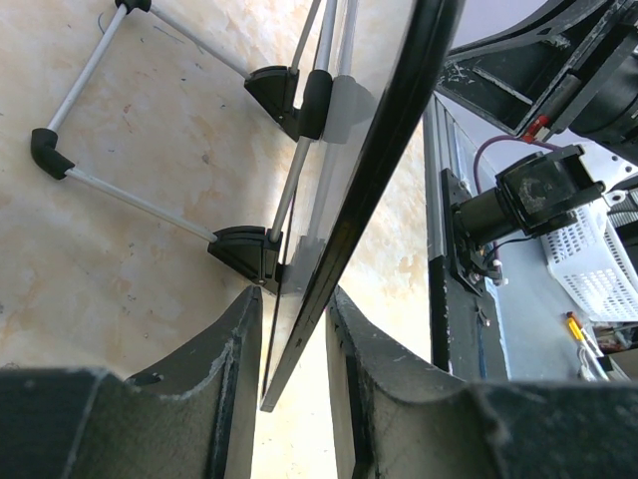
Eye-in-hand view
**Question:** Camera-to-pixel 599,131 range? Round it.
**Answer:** 32 cm

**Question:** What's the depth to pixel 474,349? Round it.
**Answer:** 46 cm

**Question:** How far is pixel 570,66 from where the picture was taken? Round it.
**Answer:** 29 cm

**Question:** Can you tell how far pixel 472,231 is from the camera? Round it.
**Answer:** 55 cm

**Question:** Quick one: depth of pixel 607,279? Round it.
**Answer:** 87 cm

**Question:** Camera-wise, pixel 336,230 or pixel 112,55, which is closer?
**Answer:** pixel 336,230

